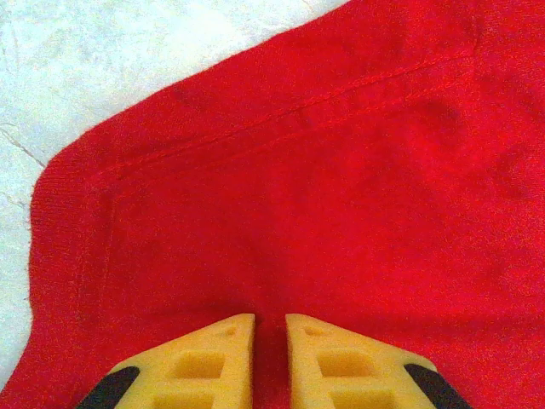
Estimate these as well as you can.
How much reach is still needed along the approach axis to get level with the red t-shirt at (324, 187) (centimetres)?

~3.1 centimetres

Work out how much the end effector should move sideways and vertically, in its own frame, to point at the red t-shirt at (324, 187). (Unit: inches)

right by 0.7 inches, up by 1.2 inches

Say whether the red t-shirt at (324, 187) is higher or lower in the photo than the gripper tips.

higher

